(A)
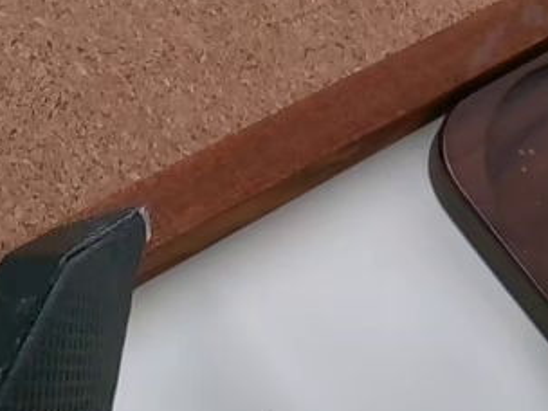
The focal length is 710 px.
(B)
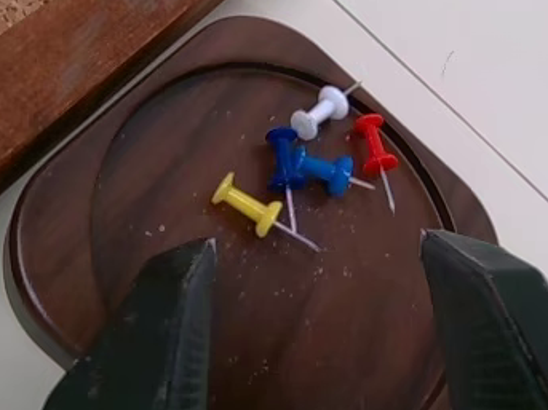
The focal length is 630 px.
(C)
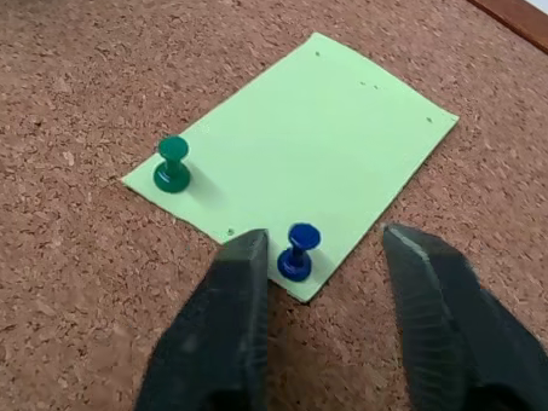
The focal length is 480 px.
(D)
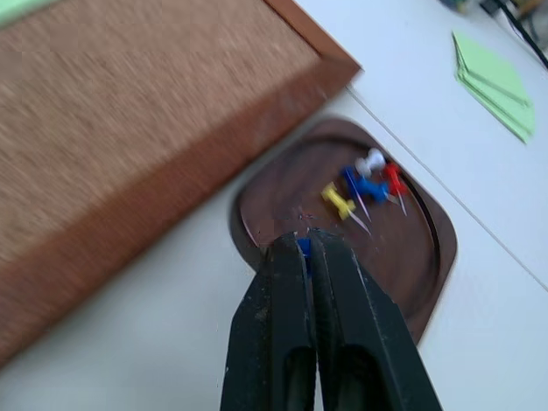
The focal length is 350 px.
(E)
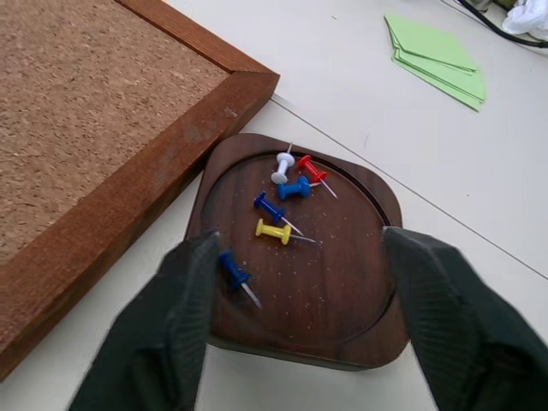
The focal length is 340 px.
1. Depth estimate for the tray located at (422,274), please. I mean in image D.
It's roughly 15.9 cm from the lens.
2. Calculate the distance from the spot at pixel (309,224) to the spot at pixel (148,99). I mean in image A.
About 5.2 cm, straight-line.
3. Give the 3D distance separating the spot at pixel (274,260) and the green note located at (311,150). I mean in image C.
It's about 3.4 cm.
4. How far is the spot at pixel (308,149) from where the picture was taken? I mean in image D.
I'd estimate 15.4 cm.
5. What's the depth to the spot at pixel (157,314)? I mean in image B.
Its depth is about 7.2 cm.
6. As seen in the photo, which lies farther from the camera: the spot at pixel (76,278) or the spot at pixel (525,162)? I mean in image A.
That's the spot at pixel (525,162).
